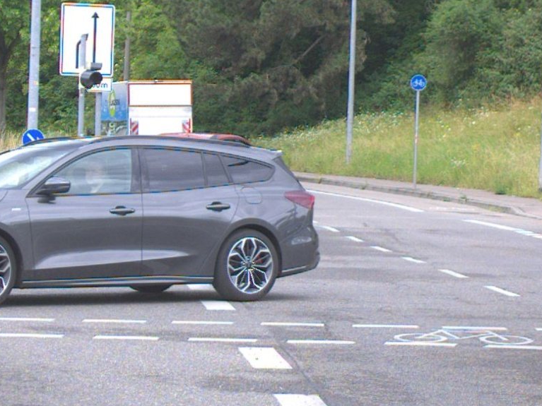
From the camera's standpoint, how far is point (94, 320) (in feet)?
63.4

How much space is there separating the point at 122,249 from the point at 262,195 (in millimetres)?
1579

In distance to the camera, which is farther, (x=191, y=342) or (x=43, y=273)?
(x=43, y=273)

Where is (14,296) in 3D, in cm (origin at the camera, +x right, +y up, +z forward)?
(-214, -78, 2015)

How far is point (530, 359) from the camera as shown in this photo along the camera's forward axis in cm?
1632

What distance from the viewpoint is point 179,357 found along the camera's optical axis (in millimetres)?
16003

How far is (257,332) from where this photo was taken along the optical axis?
18285 millimetres

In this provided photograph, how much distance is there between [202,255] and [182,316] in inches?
56.2

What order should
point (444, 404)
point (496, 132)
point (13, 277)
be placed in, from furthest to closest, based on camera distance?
1. point (496, 132)
2. point (13, 277)
3. point (444, 404)

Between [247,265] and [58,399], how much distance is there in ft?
27.3

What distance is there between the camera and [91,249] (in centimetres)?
2054

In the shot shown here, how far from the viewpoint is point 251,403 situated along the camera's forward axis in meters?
13.3

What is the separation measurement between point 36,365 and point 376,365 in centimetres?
223

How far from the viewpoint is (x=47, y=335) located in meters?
17.7

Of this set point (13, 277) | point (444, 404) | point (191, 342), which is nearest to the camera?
point (444, 404)

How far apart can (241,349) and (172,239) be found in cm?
445

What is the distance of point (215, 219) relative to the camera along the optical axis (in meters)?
21.3

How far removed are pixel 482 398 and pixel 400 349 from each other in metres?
3.10

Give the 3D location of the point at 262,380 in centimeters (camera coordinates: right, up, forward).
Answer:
(-5, -106, 1458)

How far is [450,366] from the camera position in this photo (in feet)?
51.9

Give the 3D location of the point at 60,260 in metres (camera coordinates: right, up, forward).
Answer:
(-1.78, -0.48, 20.41)

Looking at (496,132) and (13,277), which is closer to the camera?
(13,277)

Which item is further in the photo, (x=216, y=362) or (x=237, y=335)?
(x=237, y=335)
